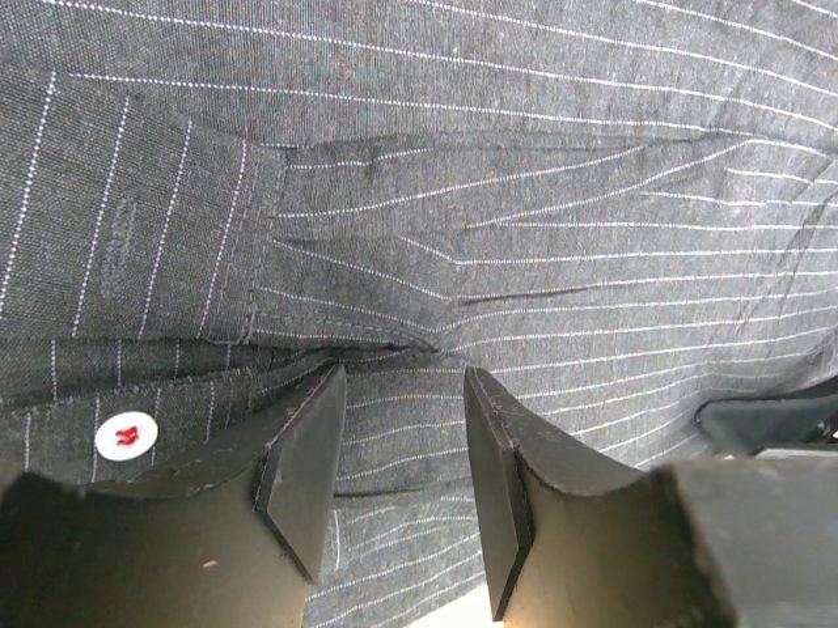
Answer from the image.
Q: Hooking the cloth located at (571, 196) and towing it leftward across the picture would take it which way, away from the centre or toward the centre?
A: toward the centre
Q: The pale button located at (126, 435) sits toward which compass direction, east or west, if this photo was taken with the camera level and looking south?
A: east
